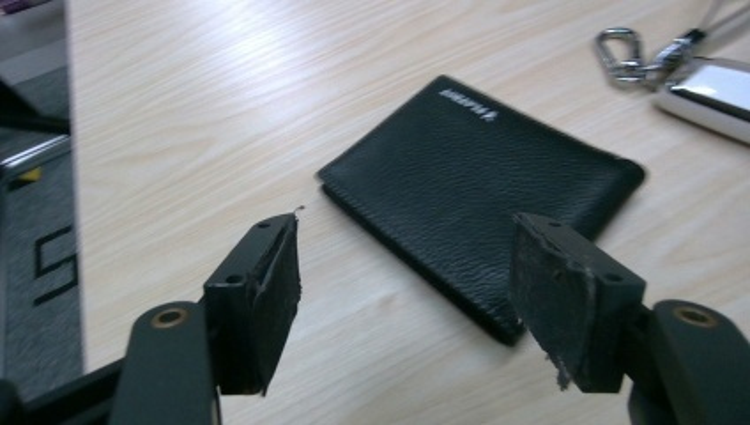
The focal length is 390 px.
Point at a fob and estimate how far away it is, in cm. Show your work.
Pixel: (704, 92)
Endpoints: (700, 125), (725, 60)
Apparent size = √((725 - 700)² + (125 - 60)²) = 70 px
Actual size ≈ 3.5 cm
Distance = focal length · actual size / apparent size = 390 · 3.5 / 70 = 19.5 cm
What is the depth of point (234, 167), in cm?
20.8
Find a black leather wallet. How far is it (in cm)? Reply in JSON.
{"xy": [459, 163], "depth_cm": 18.0}
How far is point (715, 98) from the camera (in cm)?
17.9
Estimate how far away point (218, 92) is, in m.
0.237
